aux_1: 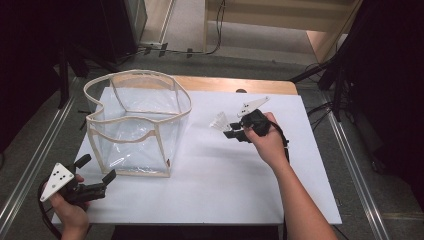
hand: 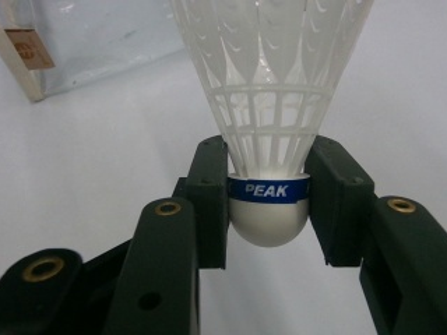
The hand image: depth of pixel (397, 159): 20 centimeters
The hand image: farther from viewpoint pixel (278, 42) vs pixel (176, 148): pixel (176, 148)
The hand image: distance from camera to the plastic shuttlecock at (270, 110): 8 centimeters
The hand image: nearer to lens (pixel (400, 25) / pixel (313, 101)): pixel (313, 101)
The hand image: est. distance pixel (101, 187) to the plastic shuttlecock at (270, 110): 16 centimeters
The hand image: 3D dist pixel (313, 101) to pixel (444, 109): 19 centimeters
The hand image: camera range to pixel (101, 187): 21 centimeters
